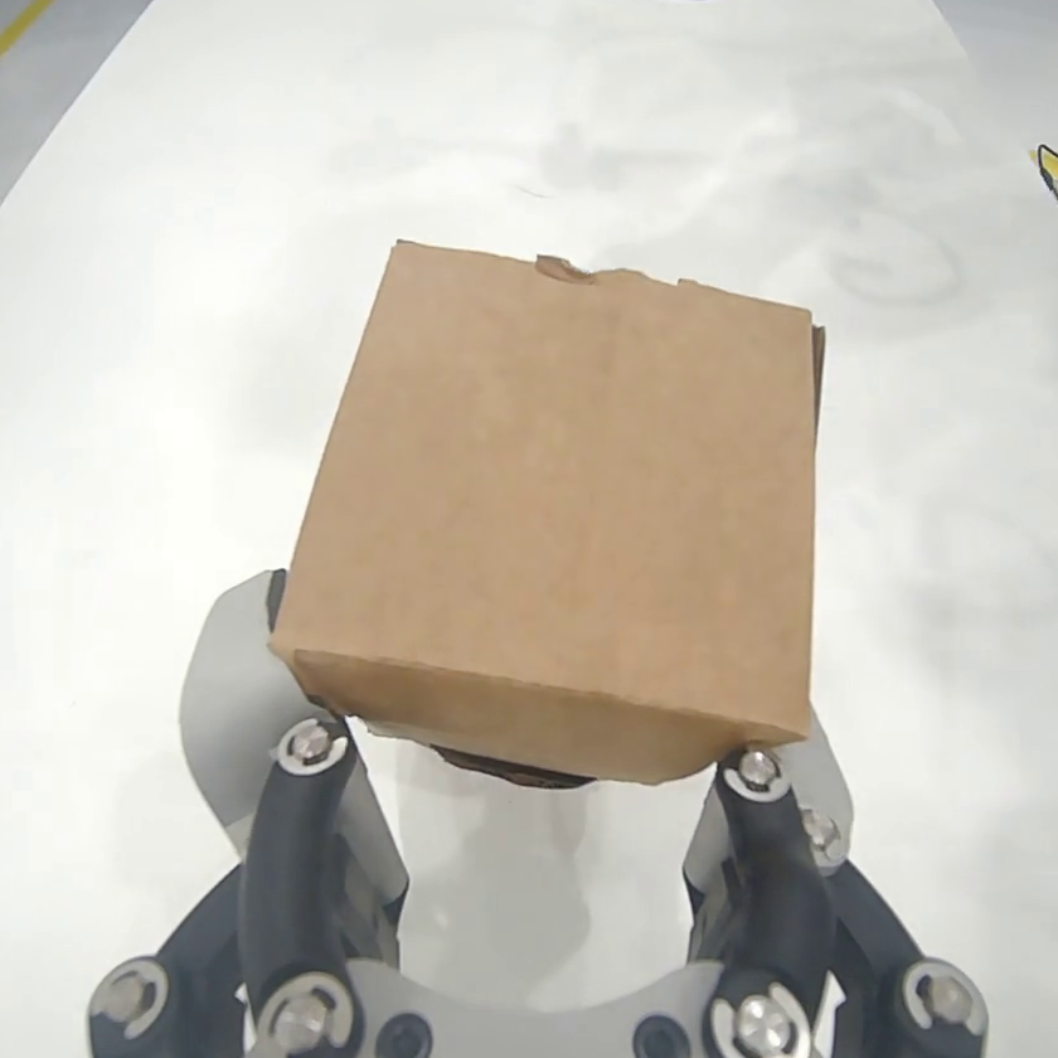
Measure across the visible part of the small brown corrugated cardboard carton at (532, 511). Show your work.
Actual size ≈ 8.1 cm
Opposite edges: (318, 476), (811, 557)
Apparent size = √((811 - 318)² + (557 - 476)²) = 500 px
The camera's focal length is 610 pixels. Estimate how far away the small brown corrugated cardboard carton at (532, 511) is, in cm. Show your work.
Depth = focal length · actual size / apparent size = 610 · 8.1 / 500 = 9.9 cm
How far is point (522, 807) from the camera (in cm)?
19.1
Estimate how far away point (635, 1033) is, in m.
0.059
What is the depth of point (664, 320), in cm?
11.3
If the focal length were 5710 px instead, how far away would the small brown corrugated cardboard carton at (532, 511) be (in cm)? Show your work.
Depth = focal length · actual size / apparent size = 5710 · 8.1 / 500 = 92.5 cm
